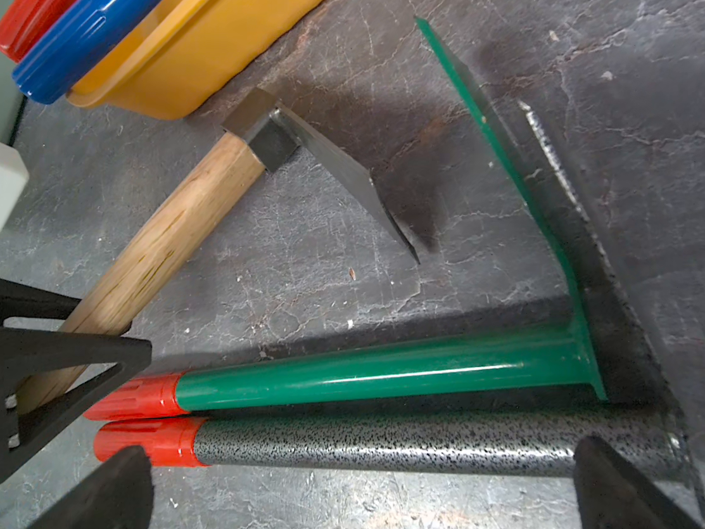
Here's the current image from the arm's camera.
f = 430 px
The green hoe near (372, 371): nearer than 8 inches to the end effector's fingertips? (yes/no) yes
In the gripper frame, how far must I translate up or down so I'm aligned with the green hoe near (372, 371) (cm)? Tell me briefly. It's 4.9 centimeters down in the gripper's frame.
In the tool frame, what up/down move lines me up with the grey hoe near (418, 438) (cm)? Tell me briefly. It's 5.6 centimeters down.
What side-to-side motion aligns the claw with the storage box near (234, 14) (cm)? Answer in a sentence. The side offset from the fingertips to the storage box near (234, 14) works out to 7.0 centimeters left.
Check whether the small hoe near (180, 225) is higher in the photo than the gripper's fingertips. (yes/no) Yes.
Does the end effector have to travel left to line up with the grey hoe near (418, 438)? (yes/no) no
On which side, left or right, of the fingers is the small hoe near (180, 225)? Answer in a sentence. With respect to the fingers, the small hoe near (180, 225) is located on the left.
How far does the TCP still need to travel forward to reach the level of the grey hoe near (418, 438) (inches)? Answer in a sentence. For the fingertips to be even with the grey hoe near (418, 438), the arm must advance 2.3 inches.
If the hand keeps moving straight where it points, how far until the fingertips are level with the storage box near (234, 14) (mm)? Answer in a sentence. The storage box near (234, 14) lies ahead of the gripper tips, along the gripper axis, by 197 millimeters.
